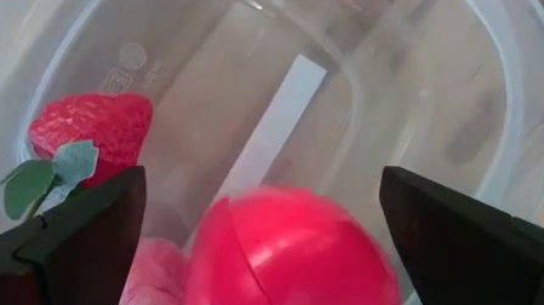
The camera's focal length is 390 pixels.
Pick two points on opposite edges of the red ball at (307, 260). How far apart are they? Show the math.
Real size ≈ 5.1 cm
Edges: (190, 260), (387, 260)
Size in pixels = 387 - 190 = 197 px
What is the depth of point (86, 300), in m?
0.073
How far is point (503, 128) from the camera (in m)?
0.161
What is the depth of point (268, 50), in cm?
13.9
